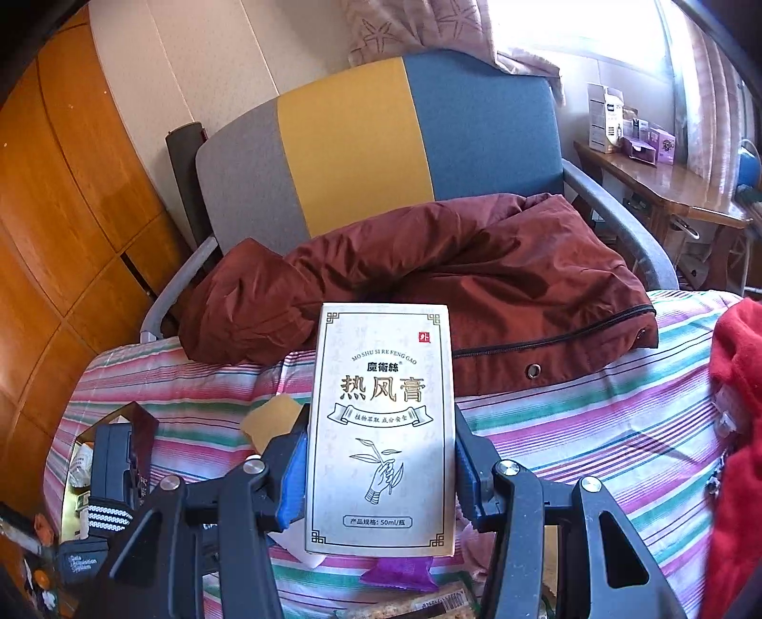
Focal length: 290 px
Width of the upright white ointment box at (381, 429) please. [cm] Around 4.9 cm, I'd say.
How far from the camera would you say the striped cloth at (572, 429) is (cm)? I'd say 20.9 cm.
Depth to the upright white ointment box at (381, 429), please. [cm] It's 9.5 cm away.
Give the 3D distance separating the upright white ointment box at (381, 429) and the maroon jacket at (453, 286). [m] My estimate is 0.194 m.
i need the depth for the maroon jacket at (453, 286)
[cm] I'd estimate 26.1 cm.
